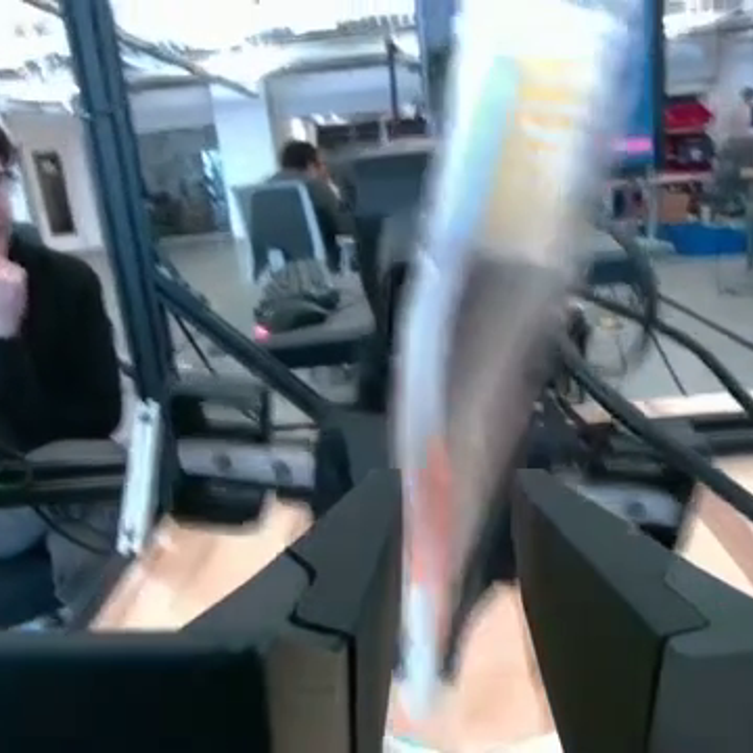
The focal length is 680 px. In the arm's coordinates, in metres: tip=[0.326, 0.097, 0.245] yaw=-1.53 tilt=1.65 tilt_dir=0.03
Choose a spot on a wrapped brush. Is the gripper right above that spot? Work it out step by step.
Wrapped brush: at (488, 293)
Spot straight below the gripper: (459, 494)
Error right in the picture ≈ 0.007 m
Error up in the picture ≈ 0.002 m
Picture right, in the arm's axes = (cos(yaw), sin(yaw)) = (cos(-1.53), sin(-1.53)) = (0.041, -0.999)
Picture up, in the arm's axes = (-sin(yaw), cos(yaw)) = (0.999, 0.041)
Move = error right × picture right + error up × picture up = 0.007 × (0.041, -0.999) + 0.002 × (0.999, 0.041) = (0.002, -0.007) m
New position = tip + move = (0.326, 0.097) + (0.002, -0.007) = (0.328, 0.090) m
Length of the move = √(0.002² + (-0.007)²) = 0.007 m
Lined up (within 0.02 m)? 0.007 < 0.02, so yes
